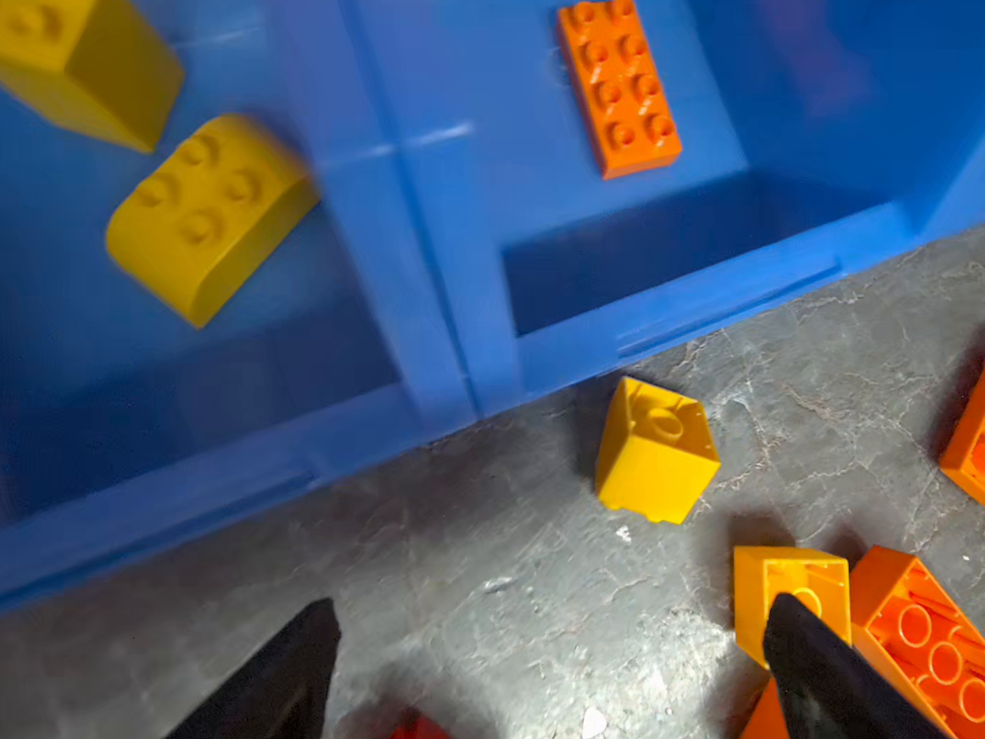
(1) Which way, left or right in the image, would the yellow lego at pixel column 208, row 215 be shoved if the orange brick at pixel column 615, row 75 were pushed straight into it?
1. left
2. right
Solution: 1.
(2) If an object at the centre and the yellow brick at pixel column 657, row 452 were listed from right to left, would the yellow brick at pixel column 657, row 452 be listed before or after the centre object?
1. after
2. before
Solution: 2.
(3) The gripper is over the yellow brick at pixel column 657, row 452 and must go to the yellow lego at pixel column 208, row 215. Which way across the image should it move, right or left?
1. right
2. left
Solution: 2.
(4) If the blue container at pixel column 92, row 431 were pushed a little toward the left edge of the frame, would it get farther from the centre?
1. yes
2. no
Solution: 1.
